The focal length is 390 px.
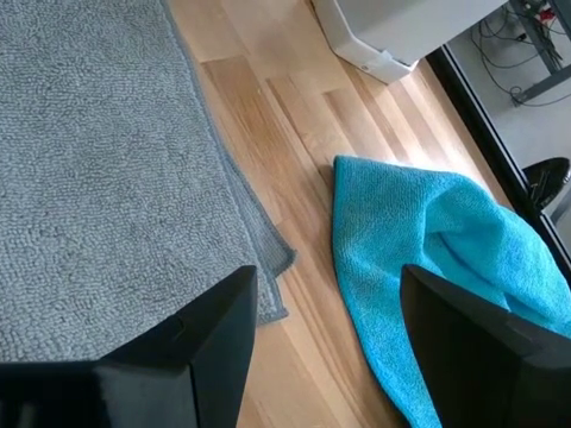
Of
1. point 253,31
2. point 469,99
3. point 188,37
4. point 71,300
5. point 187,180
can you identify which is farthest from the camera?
point 469,99

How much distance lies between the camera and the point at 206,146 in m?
0.239

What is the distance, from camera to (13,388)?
0.036m

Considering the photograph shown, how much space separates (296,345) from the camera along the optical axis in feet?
0.744

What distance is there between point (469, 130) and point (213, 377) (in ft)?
1.426

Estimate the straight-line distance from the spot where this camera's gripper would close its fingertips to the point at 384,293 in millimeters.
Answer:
168

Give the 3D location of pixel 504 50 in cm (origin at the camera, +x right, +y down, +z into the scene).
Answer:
(161.0, -119.9, 277.1)

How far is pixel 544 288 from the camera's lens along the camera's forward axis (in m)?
0.331

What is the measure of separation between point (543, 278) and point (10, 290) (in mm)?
383

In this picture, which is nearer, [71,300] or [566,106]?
[71,300]

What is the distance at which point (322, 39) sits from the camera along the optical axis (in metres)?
0.338

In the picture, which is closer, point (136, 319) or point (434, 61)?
point (136, 319)

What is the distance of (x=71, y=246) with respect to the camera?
182mm

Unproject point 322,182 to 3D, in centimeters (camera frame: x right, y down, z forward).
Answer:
(2.8, -2.3, 28.2)

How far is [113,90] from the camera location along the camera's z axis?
0.717 feet

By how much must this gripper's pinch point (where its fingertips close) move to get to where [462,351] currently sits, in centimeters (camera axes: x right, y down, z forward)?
(2.1, 0.8, -3.5)

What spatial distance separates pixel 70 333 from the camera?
0.170 m

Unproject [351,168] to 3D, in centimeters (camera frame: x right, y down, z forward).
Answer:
(4.7, -3.3, 27.5)

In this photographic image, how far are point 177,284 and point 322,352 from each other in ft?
0.320

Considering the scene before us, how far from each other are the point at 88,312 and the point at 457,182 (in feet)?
0.838

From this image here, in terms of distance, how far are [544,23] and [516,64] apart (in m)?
0.301

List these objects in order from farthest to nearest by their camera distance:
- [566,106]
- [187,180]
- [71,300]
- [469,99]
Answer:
[566,106] > [469,99] > [187,180] > [71,300]

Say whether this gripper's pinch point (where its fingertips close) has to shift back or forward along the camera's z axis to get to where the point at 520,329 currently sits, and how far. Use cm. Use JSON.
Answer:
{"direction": "back", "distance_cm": 4.3}

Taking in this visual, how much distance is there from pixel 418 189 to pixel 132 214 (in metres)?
0.186

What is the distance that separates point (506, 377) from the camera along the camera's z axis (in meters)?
0.061

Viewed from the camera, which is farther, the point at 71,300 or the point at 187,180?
the point at 187,180

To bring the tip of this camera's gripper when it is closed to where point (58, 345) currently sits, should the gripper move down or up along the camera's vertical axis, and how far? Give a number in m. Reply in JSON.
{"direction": "down", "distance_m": 0.038}
